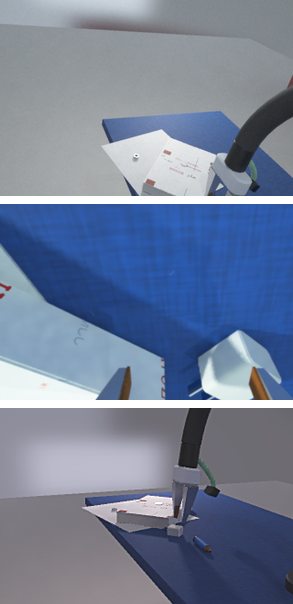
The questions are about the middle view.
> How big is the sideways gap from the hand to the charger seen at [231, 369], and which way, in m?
Looks like 0.022 meters right.
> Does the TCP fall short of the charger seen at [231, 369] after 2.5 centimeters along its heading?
no
